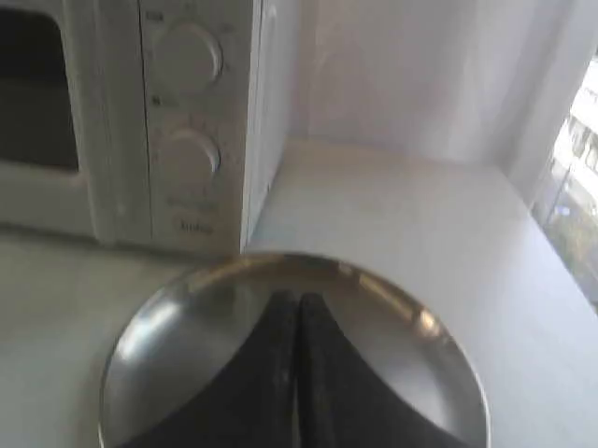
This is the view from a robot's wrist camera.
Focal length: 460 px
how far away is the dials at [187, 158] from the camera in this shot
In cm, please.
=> The dials at [187, 158] sits about 37.6cm away.
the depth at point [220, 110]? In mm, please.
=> The depth is 361mm.
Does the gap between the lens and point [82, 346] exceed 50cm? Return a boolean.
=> false
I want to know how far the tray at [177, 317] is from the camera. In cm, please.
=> The tray at [177, 317] sits about 35.7cm away.
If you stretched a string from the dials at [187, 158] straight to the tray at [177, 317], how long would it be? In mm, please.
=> Looks like 127mm.
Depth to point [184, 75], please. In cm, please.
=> The camera is 34.4cm from point [184, 75].
